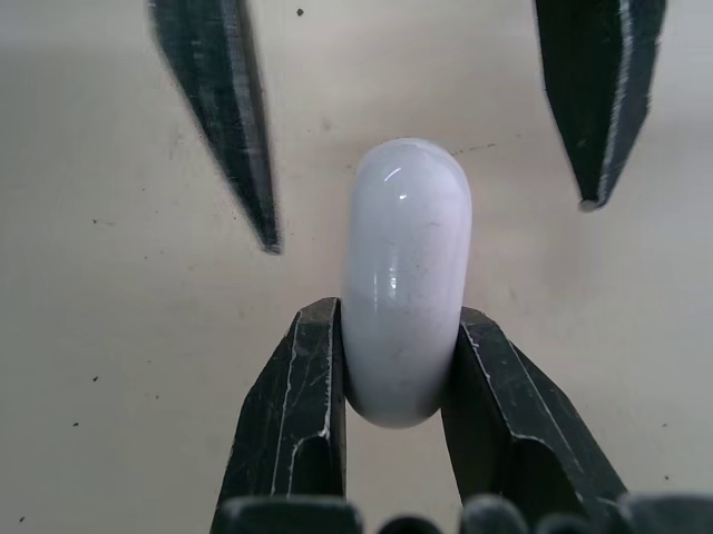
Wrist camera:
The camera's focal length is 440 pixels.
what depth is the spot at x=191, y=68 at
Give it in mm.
71 millimeters
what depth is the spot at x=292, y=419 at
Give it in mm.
61 millimeters
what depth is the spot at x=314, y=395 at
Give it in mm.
63 millimeters
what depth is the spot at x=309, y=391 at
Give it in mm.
63 millimeters
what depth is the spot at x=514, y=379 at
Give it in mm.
66 millimeters
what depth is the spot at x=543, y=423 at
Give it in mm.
61 millimeters
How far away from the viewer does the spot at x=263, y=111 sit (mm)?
77 millimeters
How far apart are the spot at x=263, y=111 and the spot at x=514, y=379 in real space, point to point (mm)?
62 millimeters
